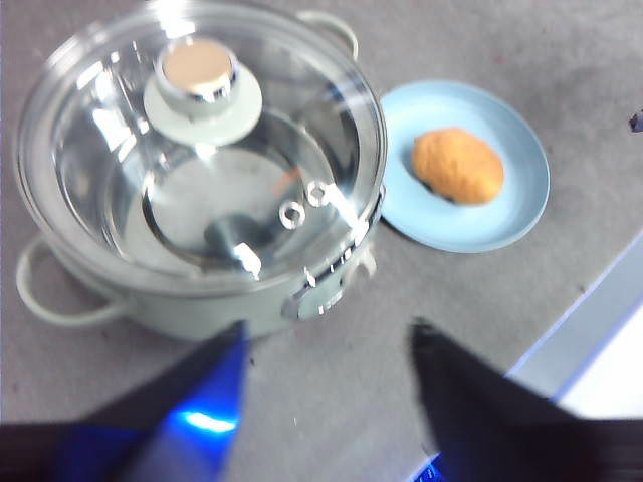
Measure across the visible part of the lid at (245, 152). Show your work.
True span ≈ 23.7 cm
Edge pixels: (20, 129), (382, 167)
Span in pixels = sqrt((382 - 20)^2 + (167 - 129)^2) = 364 px
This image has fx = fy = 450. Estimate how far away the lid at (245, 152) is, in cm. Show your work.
Distance = focal length * true span / span in pixels = 450 * 23.7 / 364 = 29.3 cm
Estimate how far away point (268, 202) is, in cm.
36.6
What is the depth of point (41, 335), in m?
0.38
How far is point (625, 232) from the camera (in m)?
0.47
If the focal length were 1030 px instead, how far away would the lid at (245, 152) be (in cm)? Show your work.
Distance = focal length * true span / span in pixels = 1030 * 23.7 / 364 = 67.1 cm
